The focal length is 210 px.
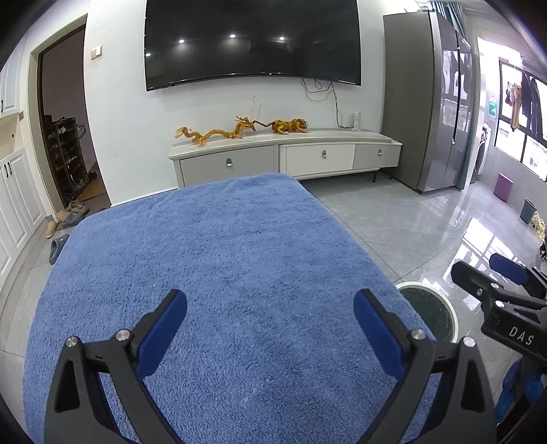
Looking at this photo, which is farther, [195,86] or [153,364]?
[195,86]

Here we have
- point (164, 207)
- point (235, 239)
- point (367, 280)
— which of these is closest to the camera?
point (367, 280)

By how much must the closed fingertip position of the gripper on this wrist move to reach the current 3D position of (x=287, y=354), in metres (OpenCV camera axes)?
(0.016, 0.085, 0.045)

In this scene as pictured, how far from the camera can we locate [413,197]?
1.45m

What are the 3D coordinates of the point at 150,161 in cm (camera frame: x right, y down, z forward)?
(-81.6, -46.8, 120.6)

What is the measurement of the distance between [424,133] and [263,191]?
5.437 ft

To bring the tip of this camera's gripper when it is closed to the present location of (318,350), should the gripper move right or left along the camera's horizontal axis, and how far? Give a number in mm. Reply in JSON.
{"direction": "right", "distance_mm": 47}

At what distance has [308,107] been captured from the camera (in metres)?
1.36

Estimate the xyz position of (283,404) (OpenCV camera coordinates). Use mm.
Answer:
(11, 151, 135)

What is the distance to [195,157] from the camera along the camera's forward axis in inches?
40.97

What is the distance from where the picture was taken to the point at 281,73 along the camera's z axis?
1098 millimetres

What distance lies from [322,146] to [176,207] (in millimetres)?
1146

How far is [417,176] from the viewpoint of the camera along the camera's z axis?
1.45 metres

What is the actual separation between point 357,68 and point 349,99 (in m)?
0.29

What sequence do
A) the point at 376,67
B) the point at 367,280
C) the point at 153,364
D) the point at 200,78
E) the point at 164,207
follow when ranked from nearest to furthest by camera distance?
the point at 153,364
the point at 367,280
the point at 164,207
the point at 200,78
the point at 376,67

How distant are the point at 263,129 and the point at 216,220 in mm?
1136

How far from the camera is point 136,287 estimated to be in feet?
0.78

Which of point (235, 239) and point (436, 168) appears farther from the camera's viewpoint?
point (436, 168)

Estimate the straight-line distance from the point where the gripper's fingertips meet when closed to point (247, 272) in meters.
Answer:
0.14

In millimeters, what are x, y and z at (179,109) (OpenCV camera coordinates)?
(-581, -770, 1091)

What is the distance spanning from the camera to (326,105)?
1.39 m

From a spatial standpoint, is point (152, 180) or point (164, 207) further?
point (152, 180)

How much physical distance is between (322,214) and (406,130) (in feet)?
5.67

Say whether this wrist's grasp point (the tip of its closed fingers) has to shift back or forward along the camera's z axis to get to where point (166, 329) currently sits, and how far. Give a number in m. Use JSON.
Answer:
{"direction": "back", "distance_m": 0.056}

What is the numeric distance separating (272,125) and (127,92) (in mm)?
1019

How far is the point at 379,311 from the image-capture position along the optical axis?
0.08 meters

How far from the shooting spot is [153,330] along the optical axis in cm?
6.5
